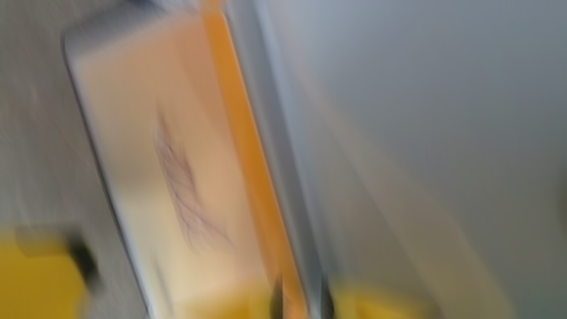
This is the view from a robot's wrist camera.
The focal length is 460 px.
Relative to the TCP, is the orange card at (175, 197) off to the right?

No.

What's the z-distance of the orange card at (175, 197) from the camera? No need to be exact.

11 centimeters.

